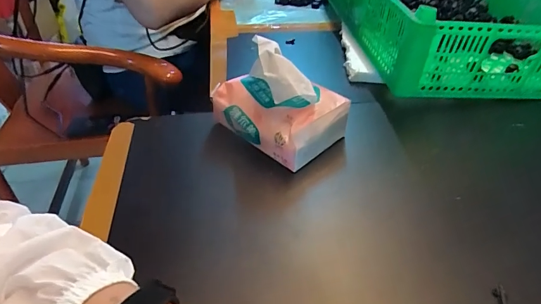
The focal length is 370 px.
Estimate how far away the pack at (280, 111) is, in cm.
42.6
